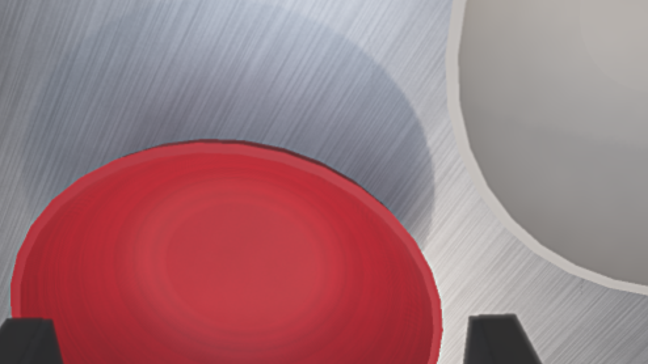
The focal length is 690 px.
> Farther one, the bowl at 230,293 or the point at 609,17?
the bowl at 230,293
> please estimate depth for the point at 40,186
9.6in
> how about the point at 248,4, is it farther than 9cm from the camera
yes
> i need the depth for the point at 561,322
10.6in
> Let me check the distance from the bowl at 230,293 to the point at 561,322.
5.1in
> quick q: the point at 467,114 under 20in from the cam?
yes
